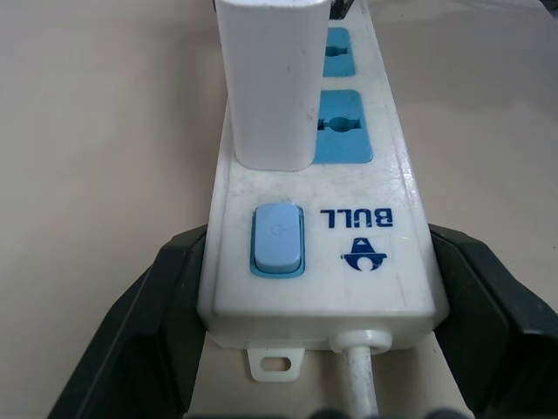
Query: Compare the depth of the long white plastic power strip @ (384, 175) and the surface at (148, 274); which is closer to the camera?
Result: surface at (148, 274)
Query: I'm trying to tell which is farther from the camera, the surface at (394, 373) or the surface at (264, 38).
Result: surface at (394, 373)
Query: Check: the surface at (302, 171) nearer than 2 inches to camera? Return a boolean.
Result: false
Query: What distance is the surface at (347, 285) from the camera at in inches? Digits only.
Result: 3.1
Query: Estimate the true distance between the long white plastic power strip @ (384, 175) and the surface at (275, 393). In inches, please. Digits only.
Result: 2.6
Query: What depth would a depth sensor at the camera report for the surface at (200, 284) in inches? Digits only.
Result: 3.2
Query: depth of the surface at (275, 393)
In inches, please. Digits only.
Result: 3.6
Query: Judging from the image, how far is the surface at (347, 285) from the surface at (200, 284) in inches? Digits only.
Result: 1.4
